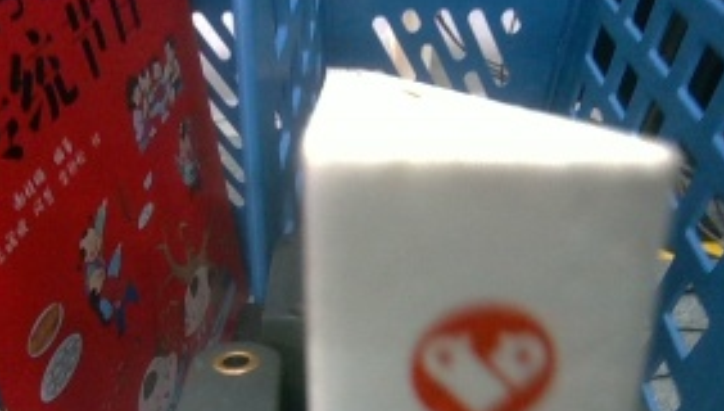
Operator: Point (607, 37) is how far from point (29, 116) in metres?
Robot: approx 0.159 metres
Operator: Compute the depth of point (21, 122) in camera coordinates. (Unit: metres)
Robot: 0.109 metres or so.
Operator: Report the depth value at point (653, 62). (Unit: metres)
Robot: Roughly 0.142 metres from the viewpoint.
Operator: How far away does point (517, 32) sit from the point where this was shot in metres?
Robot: Depth: 0.195 metres.
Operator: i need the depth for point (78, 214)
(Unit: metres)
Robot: 0.128 metres or so.
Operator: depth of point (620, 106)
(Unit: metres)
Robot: That's 0.160 metres.
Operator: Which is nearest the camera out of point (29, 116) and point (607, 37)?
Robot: It looks like point (29, 116) is nearer.
